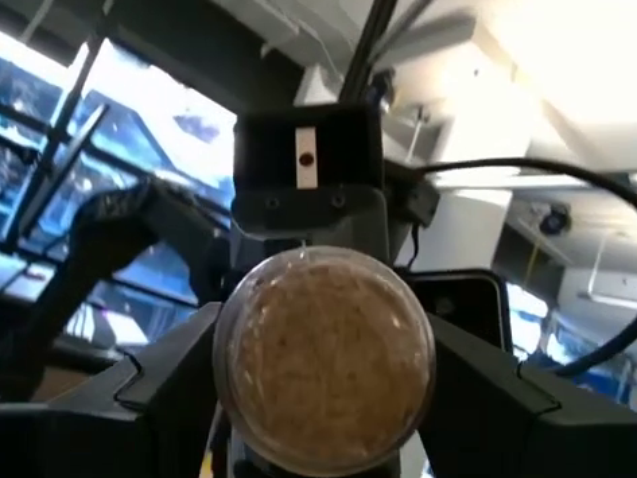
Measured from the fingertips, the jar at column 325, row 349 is 1.2 inches away.
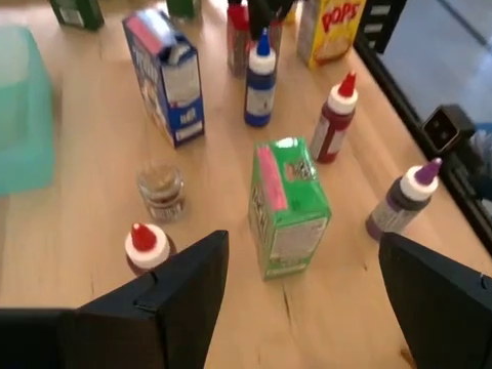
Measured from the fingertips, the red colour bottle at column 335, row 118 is 9.8 inches away.
